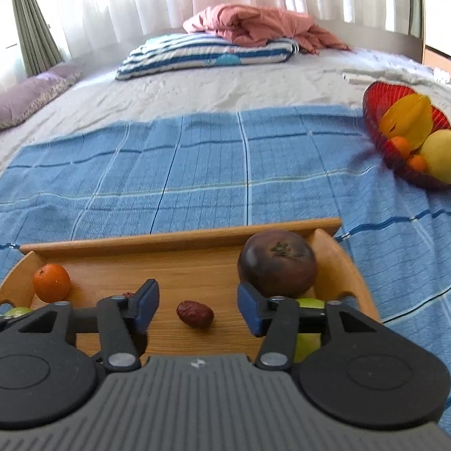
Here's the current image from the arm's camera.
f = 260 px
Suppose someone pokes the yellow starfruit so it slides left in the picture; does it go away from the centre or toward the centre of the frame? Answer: Toward the centre.
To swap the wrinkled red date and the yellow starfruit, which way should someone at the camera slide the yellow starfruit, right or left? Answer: Left.
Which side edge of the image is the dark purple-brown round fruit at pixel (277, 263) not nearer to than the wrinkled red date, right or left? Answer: Left.
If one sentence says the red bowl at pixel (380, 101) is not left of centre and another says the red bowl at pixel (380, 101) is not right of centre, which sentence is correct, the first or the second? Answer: The first.
